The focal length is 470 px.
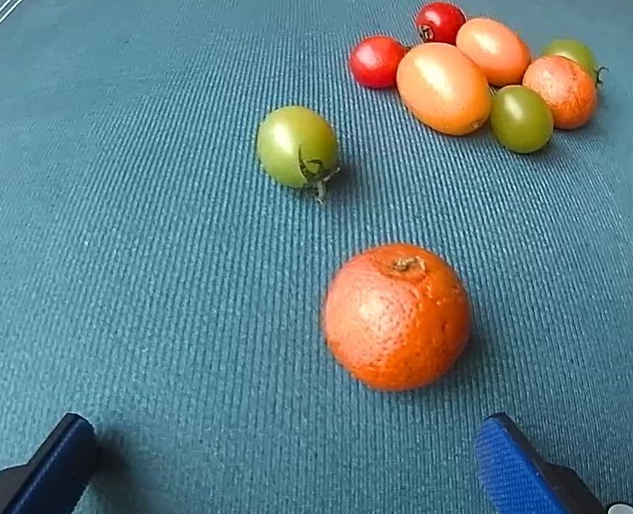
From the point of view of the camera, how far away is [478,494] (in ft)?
0.35

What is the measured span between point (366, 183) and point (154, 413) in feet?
0.35

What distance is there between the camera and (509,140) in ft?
0.60

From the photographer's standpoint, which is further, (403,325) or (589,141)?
(589,141)

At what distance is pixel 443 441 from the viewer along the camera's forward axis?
0.12 m

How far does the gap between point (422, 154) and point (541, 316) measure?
80 mm

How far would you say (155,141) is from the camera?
177 millimetres

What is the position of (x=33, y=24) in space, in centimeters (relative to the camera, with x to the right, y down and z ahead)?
(-19.2, -16.8, 25.3)

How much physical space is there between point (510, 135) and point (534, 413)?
11.5 centimetres

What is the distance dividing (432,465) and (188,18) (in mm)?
263

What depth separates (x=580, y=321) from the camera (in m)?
0.14

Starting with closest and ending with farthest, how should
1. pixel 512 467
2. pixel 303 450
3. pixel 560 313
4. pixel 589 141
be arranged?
pixel 512 467
pixel 303 450
pixel 560 313
pixel 589 141

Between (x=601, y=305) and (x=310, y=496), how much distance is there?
0.12 meters

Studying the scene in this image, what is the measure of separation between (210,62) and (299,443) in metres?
0.18

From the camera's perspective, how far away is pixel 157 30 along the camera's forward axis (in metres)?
0.24

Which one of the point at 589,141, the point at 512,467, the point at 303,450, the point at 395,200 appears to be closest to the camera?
the point at 512,467

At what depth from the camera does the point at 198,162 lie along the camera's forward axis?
170 mm

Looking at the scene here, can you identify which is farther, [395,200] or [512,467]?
[395,200]

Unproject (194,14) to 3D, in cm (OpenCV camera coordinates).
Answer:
(-7.1, -15.0, 25.2)

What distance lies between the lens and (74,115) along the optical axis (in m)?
0.19

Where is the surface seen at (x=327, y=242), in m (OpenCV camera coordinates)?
(0.004, -0.005, 0.152)

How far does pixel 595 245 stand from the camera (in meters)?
0.16

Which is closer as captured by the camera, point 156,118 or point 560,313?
point 560,313
